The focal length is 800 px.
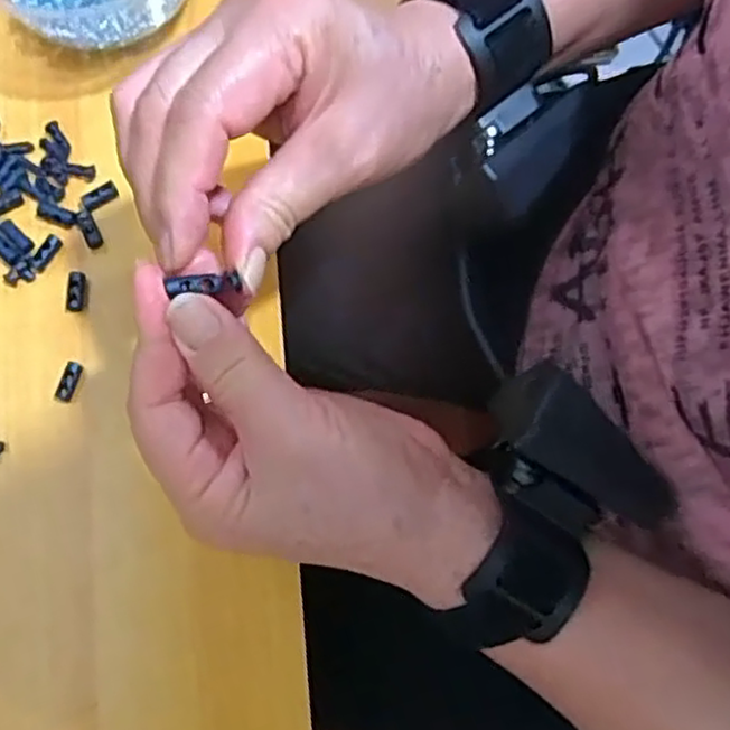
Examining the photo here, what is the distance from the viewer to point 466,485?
27.4cm

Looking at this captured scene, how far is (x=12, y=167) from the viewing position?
1.283 feet

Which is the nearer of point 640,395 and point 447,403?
point 640,395

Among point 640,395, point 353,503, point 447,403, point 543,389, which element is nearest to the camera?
point 353,503

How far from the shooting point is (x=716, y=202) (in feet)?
0.965

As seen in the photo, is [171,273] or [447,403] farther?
[447,403]

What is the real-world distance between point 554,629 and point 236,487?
116mm

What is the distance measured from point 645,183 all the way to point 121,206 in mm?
239

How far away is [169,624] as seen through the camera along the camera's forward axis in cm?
34.3

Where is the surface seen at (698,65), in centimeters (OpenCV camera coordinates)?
(11.3, -10.1, 29.5)

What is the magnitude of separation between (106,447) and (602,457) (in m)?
0.216

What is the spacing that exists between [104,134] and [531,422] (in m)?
0.262

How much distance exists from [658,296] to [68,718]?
30.4 cm

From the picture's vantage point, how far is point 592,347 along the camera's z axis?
39.1 cm

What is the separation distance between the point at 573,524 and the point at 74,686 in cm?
22.5

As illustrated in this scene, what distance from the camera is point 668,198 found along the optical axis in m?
0.325

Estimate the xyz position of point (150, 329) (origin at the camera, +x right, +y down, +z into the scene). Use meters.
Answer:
(-0.070, -0.011, 0.254)

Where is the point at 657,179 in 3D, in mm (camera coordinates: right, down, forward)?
(114, -71, 333)

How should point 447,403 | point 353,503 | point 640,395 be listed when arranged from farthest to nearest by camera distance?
point 447,403 > point 640,395 > point 353,503

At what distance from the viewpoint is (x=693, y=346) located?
0.995ft

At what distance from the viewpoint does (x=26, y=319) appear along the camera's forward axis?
37.4 cm

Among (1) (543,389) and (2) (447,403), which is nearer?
(1) (543,389)

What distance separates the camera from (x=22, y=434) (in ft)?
1.177
